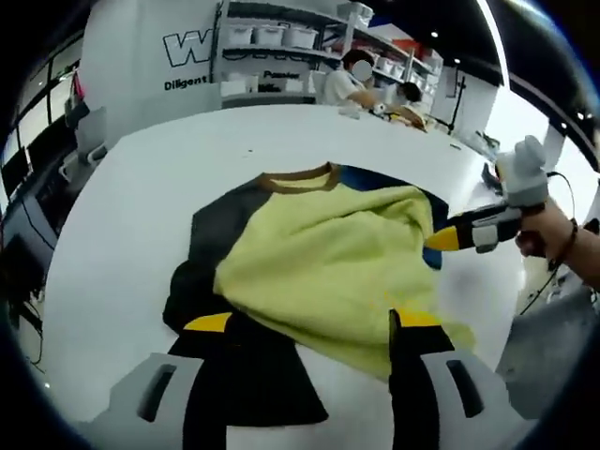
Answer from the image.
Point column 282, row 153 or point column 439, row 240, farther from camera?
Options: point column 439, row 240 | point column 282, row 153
point column 282, row 153
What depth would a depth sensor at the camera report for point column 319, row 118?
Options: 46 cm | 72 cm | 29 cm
72 cm
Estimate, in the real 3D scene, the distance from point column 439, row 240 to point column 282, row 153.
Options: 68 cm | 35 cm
35 cm
